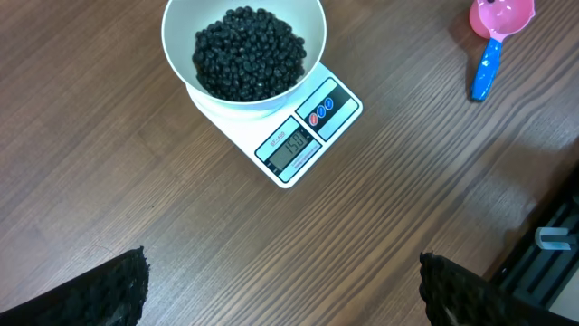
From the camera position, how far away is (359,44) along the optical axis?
0.41 metres

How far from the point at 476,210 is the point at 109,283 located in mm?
418

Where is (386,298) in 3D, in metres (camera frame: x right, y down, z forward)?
(0.117, 0.164, 0.355)

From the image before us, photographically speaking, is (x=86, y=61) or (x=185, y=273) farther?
(x=86, y=61)

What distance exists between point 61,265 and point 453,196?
0.49m

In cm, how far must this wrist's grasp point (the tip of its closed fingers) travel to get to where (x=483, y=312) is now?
5.4

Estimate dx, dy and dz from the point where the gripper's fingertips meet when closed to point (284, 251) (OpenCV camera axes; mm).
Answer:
(-6, 74, 264)

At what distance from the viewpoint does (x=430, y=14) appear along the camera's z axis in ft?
1.39

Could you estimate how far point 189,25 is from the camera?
1.083 ft

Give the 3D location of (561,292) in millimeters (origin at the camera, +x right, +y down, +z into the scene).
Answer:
(334, 159, 359)

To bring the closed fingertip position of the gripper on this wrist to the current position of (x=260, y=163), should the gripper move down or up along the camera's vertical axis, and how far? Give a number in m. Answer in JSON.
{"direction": "up", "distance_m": 0.034}

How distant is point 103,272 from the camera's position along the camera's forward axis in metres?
0.07

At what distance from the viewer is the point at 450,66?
411 millimetres

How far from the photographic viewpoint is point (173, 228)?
1.178 ft

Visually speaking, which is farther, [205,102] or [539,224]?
[539,224]

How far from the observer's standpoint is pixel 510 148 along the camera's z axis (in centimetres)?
39.3

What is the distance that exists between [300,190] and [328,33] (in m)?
0.23

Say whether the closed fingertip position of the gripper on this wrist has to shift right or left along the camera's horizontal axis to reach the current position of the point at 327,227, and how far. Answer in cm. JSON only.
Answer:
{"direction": "right", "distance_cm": 4.8}

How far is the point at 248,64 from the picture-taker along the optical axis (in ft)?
1.11

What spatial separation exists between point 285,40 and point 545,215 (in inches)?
15.80

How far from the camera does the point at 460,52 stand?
41.5 cm

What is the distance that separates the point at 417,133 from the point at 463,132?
6.4 centimetres

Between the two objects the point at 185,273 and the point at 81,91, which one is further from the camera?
the point at 81,91

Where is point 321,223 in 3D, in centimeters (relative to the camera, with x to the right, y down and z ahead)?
(3.9, 7.5, 36.7)

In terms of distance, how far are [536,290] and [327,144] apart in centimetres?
31.0
